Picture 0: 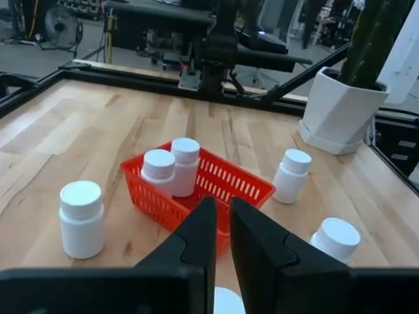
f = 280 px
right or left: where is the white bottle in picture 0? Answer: left
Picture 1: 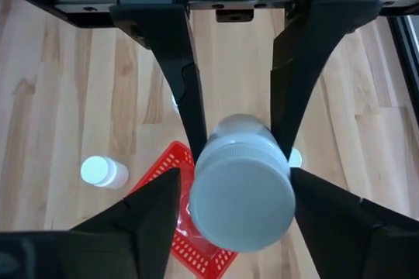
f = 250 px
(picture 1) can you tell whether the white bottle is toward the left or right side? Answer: left
